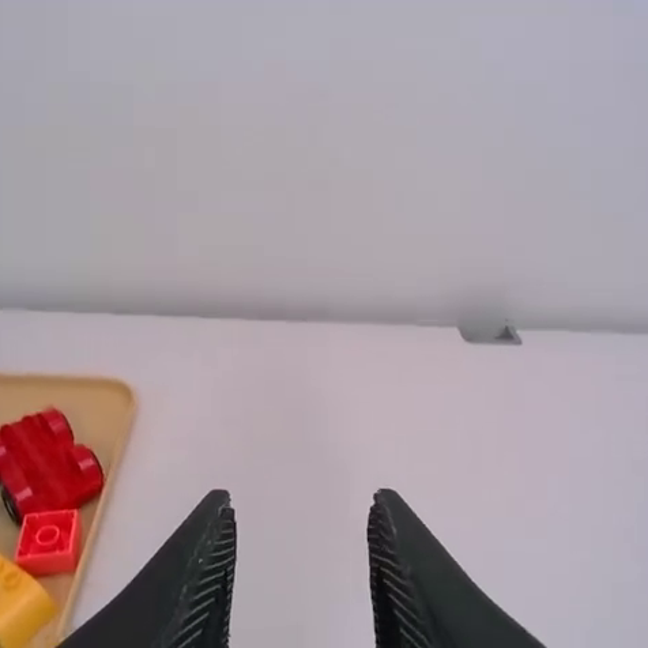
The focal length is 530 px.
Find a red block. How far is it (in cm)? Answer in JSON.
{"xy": [49, 542], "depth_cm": 32.1}
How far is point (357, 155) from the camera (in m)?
0.515
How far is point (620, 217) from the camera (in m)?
0.562
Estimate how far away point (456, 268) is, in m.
0.587
